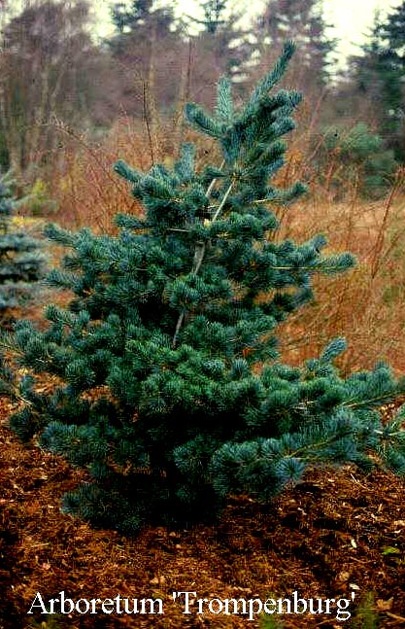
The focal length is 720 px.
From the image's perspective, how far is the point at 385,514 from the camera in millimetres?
3288

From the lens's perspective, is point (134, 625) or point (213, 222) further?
point (213, 222)

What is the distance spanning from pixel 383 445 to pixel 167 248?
1.11 m

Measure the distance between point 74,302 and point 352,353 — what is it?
281 cm

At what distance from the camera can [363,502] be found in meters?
3.42

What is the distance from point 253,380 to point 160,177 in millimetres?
960

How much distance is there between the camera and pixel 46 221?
8.68m

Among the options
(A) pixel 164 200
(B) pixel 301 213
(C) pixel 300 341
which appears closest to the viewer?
(A) pixel 164 200

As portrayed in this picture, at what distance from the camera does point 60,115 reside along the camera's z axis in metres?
13.1

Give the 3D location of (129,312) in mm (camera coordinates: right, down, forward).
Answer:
(-283, -8, 2814)

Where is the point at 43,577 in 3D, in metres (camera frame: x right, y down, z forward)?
(-0.57, 0.94, 2.60)

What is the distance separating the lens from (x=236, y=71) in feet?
29.2

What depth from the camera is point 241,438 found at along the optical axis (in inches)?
105

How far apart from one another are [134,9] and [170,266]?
8.74 meters

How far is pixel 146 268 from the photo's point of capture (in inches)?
109

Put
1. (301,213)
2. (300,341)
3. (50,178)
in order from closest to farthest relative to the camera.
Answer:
(300,341) → (301,213) → (50,178)

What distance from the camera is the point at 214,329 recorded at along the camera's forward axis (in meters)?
2.72

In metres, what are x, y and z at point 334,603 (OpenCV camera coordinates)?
(0.47, 1.03, 2.58)

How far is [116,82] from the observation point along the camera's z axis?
11957mm

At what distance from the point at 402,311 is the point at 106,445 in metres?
3.79

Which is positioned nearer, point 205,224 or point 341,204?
point 205,224

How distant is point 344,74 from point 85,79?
508 centimetres

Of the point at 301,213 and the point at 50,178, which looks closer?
the point at 301,213
